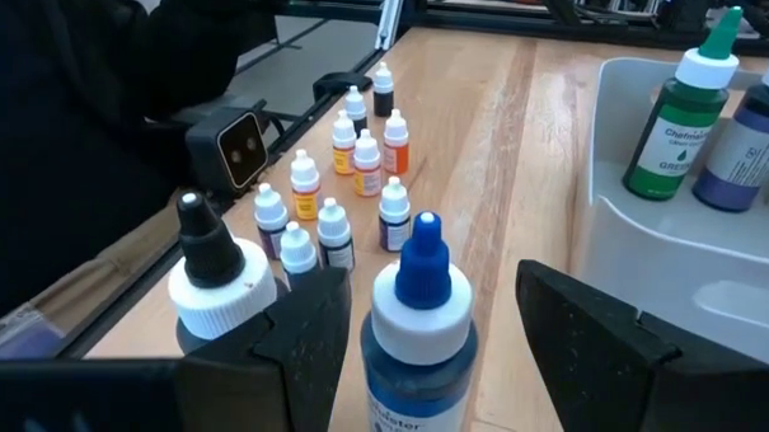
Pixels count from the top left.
<question>How far are the gripper fingertips from the black bottle at (215, 280), in centimetres? Round it. Format: JSON</question>
<answer>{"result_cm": 6}</answer>
<question>How far are the gripper fingertips from the green bottle at (681, 114), in centimetres? Round it. Format: JSON</question>
<answer>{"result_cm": 22}</answer>
<question>displacement to the blue bottle at (417, 324), fingertip origin, gripper axes
In centimetres, please. Round it. Format: JSON Count right and down and forward as positive.</question>
<answer>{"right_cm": -1, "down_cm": 1, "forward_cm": -1}</answer>
